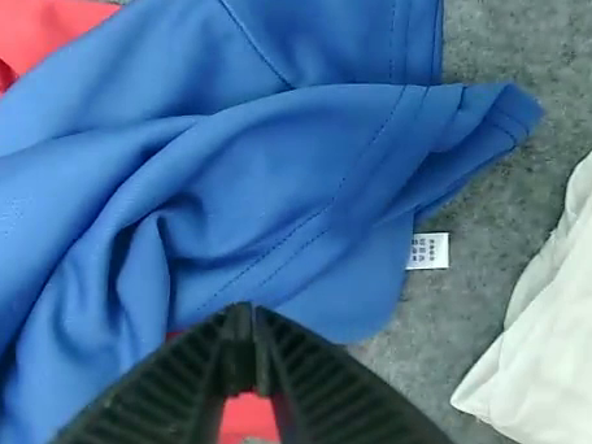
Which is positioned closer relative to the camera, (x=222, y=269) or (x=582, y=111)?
(x=222, y=269)

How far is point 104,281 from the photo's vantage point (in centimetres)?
17.6

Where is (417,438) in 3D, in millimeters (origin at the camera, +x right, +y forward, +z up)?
(18, 88, -32)

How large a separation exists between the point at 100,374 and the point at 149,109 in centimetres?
8.6

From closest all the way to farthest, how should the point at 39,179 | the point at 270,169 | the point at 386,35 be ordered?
the point at 39,179
the point at 270,169
the point at 386,35

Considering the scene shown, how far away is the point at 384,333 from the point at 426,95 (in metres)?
0.11

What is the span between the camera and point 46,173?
0.17 m

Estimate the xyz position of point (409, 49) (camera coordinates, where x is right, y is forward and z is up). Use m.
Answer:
(0.043, 0.221, 0.065)

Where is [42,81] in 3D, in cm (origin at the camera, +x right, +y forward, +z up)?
(-8.0, 18.4, 4.4)

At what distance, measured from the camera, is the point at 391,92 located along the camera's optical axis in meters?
0.19

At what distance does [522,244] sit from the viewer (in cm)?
24.6

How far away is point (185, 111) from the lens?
195mm

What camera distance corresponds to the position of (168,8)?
19.6 cm

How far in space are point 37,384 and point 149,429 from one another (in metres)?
0.11

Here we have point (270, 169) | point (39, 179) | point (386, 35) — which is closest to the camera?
point (39, 179)

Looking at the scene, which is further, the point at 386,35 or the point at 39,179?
the point at 386,35

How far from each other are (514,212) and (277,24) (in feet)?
0.40

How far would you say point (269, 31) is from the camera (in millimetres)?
203

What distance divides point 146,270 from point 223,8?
0.301ft

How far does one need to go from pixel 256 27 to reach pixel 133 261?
9.0cm

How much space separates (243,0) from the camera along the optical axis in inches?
7.86

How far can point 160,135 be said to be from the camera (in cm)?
17.7
